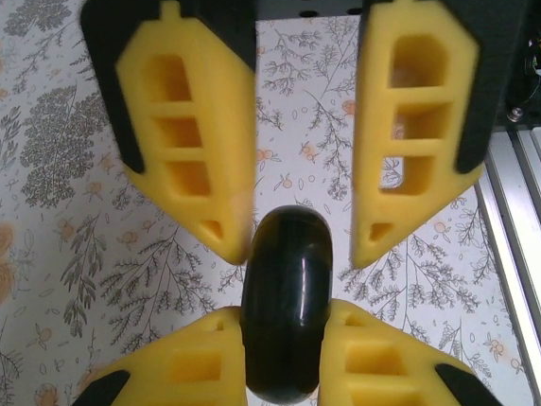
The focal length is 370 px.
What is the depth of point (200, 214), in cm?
9.2
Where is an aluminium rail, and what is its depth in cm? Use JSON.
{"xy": [527, 201], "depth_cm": 31.1}
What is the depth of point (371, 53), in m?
0.068
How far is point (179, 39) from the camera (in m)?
0.073
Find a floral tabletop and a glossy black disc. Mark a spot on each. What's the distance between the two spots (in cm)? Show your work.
Floral tabletop: at (64, 152), depth ≈ 38.1 cm
Glossy black disc: at (287, 305), depth ≈ 7.5 cm
Gap in the image plane ≈ 23.0 cm
Depth gap = 38.1 − 7.5 = 30.6 cm
Straight-line distance = √(gap in the image plane² + depth gap²) = √(23.0² + 30.6²) = 38.3 cm
